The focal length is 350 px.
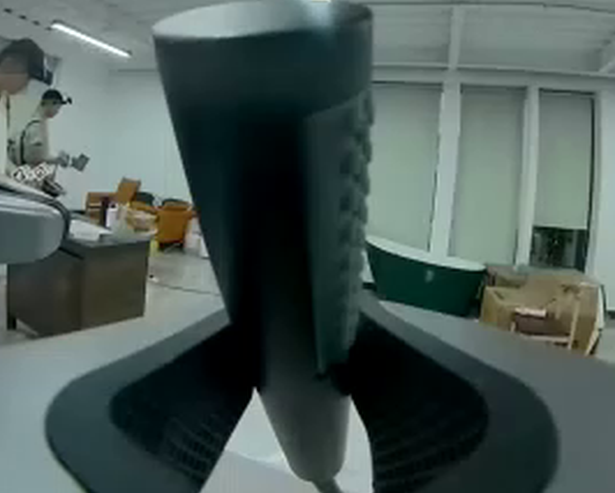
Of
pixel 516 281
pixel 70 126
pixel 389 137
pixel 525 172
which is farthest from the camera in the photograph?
pixel 70 126

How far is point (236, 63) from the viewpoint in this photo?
53 millimetres

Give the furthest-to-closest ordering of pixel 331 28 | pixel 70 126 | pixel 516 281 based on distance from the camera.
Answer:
pixel 70 126, pixel 516 281, pixel 331 28

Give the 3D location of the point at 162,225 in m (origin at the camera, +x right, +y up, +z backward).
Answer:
(-2.040, 0.225, -4.850)

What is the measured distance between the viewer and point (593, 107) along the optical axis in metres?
3.357

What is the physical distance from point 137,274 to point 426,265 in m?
2.651

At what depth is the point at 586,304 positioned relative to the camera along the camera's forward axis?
7.484 feet

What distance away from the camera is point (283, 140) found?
0.198ft

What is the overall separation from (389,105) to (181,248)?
3.594m

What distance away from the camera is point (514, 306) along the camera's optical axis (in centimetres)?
255.8

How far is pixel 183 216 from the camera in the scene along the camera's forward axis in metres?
5.050

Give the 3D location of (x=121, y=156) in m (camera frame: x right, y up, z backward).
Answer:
(-3.372, 1.459, -5.763)

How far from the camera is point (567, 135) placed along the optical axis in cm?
353.6

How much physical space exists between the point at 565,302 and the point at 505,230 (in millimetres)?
1809

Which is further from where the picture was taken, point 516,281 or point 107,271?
point 516,281

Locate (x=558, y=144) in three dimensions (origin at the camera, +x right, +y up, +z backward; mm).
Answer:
(3054, 1043, -3594)

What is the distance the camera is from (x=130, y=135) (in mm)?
5640

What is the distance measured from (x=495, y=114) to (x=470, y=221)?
53.40 inches

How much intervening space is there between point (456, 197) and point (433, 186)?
1.039 feet

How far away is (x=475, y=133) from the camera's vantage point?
12.830ft

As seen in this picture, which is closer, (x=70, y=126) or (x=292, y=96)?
(x=292, y=96)

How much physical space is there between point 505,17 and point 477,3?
28.83 inches

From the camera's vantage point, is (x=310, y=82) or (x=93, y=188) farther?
(x=93, y=188)
